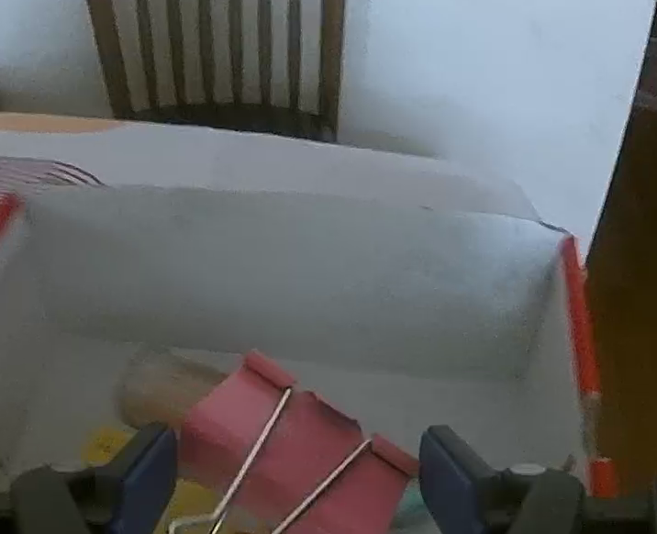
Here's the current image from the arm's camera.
> between the large pink binder clip at x=308, y=465 and the spot at pixel x=537, y=94 which is further from camera
Use a full sentence.
Of the large pink binder clip at x=308, y=465 and the spot at pixel x=537, y=94, the more distant from the viewpoint is the spot at pixel x=537, y=94.
> I need the actual distance from the large pink binder clip at x=308, y=465 to the spot at pixel x=422, y=340, not the on-screen one. Use a full sentence.
A straight line from the large pink binder clip at x=308, y=465 to the spot at pixel x=422, y=340 would be 228 mm long.
> How far off is the spot at pixel x=110, y=41 from whoever took this picture? Use a full sentence.
Measured from the camera, the spot at pixel x=110, y=41 is 1114 mm away.
> Estimate the true distance between the spot at pixel x=531, y=45 and the spot at pixel x=537, y=94. Use a full sentence.
The segment joining the spot at pixel x=531, y=45 and the spot at pixel x=537, y=94 has a length of 101 mm.
> Which one is closer up, the spot at pixel x=164, y=24 or the spot at pixel x=653, y=113? Use a full sentence.
Looking at the spot at pixel x=164, y=24 and the spot at pixel x=653, y=113, what sits nearer the lens is the spot at pixel x=164, y=24.
> Please compare the spot at pixel x=531, y=45 and the spot at pixel x=422, y=340 and say which is nearer to the camera. Use a full sentence.
Of the spot at pixel x=531, y=45 and the spot at pixel x=422, y=340, the shallower in depth is the spot at pixel x=422, y=340.
